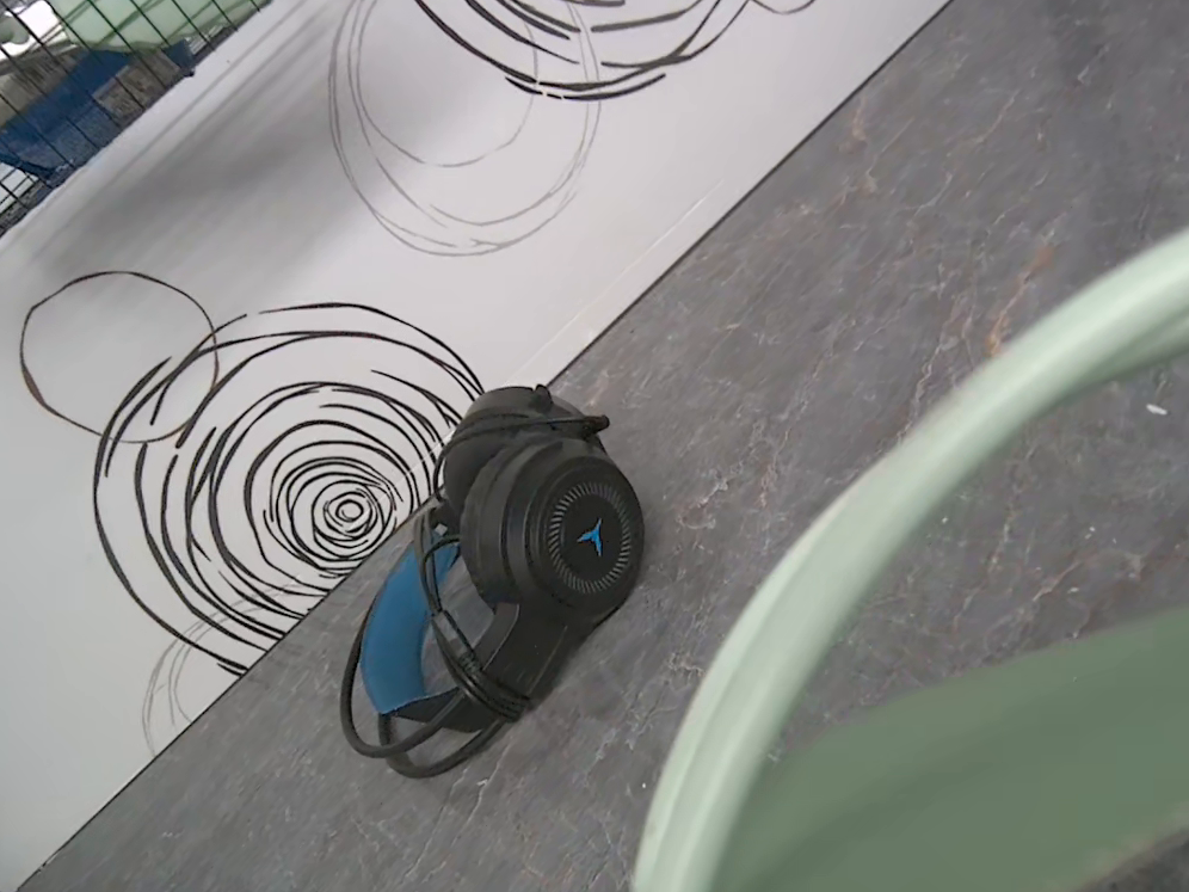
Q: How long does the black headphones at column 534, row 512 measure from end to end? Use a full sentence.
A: The longest side of the black headphones at column 534, row 512 is approximately 9.0 inches.
